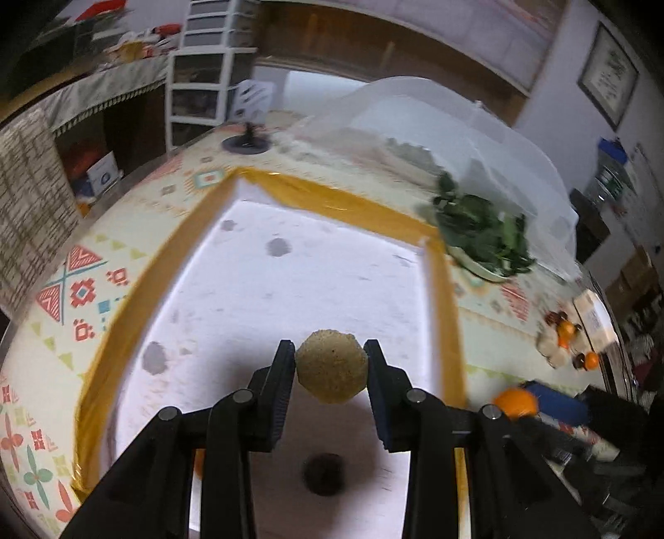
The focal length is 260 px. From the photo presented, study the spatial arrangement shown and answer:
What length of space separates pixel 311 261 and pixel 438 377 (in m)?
0.152

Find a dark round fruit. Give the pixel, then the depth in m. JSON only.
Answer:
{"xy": [323, 474], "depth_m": 0.114}

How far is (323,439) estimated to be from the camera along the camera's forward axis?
144 millimetres

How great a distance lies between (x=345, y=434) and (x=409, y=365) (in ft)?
0.261

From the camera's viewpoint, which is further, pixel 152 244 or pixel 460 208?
pixel 460 208

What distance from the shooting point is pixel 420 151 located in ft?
1.597

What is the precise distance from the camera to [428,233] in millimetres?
263

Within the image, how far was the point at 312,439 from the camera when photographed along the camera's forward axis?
14.2 cm

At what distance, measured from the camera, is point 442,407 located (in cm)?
6.9

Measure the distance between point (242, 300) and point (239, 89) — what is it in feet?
1.071

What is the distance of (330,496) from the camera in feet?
0.391

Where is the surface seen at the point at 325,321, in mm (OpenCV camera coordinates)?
(-3, 32, 201)

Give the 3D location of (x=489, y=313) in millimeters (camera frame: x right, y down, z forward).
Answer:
(198, 40, 269)

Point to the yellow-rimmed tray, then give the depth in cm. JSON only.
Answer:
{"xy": [291, 189], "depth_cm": 25.4}

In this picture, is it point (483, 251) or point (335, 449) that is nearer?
point (335, 449)

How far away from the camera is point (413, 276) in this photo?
0.262 meters

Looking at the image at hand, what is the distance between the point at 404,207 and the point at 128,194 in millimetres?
384

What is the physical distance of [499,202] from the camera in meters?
0.368

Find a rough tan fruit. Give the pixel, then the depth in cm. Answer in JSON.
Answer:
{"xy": [331, 366], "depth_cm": 10.2}

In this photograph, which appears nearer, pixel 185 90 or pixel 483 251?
pixel 483 251
